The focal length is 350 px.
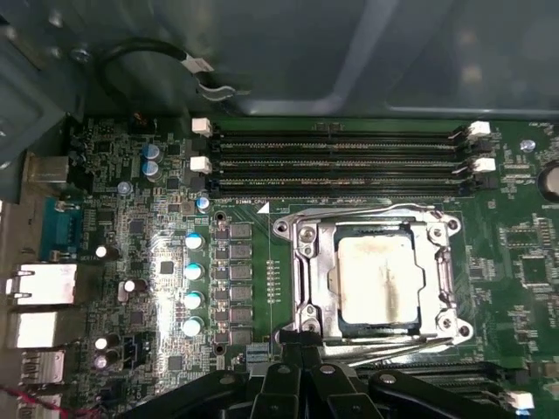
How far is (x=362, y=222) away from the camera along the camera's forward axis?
182 millimetres

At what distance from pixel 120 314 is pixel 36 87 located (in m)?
0.108

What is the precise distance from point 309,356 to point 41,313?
112 millimetres

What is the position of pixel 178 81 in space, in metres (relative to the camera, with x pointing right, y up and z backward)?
(-0.047, 0.063, -0.163)

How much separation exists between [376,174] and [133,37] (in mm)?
133

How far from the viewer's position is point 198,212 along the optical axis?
0.601ft

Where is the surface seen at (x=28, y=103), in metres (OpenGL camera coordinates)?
(-0.089, 0.040, -0.121)

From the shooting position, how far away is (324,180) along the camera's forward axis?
190 mm

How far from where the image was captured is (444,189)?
0.633 feet

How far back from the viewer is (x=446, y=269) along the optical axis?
18.1cm

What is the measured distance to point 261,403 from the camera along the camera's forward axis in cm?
8.9

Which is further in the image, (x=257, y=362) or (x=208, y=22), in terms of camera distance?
(x=257, y=362)

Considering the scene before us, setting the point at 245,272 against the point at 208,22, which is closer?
the point at 208,22

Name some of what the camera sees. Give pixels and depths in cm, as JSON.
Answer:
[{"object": "cpu", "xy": [380, 281], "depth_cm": 17.5}]

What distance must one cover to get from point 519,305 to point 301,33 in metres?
0.179

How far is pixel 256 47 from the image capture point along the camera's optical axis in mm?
147

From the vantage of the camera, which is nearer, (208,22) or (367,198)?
(208,22)

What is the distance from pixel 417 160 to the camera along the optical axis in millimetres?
194
